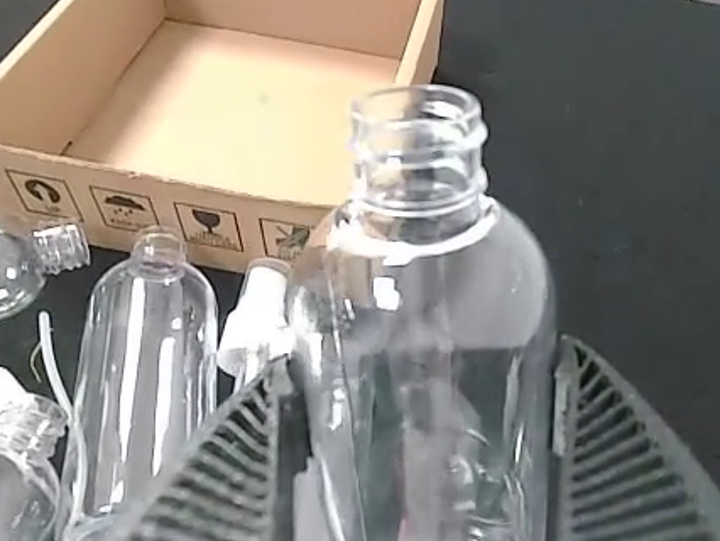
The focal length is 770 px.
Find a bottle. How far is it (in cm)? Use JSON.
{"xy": [420, 305], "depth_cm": 10.8}
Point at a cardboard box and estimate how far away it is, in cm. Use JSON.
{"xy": [180, 93], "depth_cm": 36.3}
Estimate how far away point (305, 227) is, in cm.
27.4
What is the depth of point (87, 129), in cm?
34.3
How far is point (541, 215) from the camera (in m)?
0.327
